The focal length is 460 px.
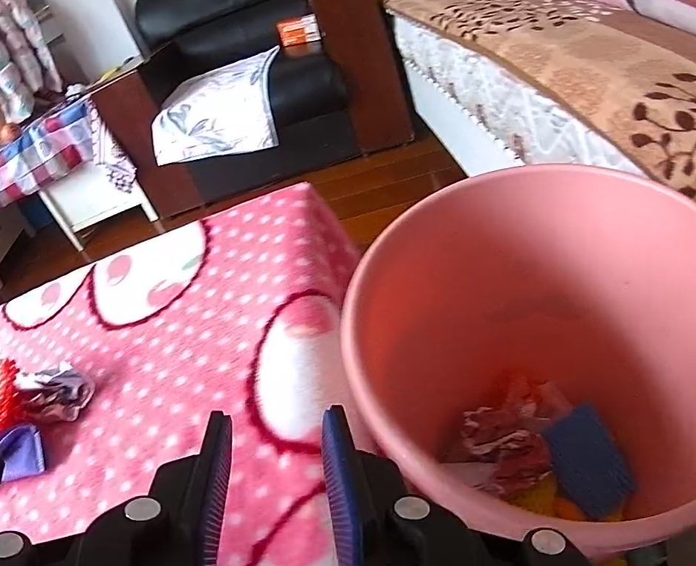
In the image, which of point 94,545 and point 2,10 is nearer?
point 94,545

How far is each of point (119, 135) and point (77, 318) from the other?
1.174 metres

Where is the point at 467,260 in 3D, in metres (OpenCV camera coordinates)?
(0.078, -0.015, 0.292)

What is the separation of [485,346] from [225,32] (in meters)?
1.615

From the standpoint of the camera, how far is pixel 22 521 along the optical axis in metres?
0.197

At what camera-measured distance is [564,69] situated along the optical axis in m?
0.458

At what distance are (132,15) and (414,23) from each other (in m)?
1.354

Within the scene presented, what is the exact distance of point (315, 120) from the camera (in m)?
1.323

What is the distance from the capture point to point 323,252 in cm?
31.9

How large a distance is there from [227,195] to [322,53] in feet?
1.829

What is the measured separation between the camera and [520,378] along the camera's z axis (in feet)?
1.185

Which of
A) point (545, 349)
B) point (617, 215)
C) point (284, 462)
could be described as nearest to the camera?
point (284, 462)

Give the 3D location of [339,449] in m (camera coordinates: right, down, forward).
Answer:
(-0.001, 0.038, 0.099)

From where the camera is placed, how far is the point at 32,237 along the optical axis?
1899mm

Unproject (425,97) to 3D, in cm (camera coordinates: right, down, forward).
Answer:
(22.8, -51.5, 119.7)

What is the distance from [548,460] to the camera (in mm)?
308

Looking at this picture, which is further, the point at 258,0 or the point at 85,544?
the point at 258,0

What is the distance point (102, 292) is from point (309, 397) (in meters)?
0.231

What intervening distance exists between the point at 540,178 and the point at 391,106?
3.843 ft

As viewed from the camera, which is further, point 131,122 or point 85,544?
point 131,122

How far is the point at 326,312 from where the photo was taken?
0.876ft

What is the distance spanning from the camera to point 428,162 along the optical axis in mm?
1328

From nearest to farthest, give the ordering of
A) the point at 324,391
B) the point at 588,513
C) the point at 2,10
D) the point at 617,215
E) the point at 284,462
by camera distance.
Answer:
the point at 284,462
the point at 324,391
the point at 617,215
the point at 588,513
the point at 2,10
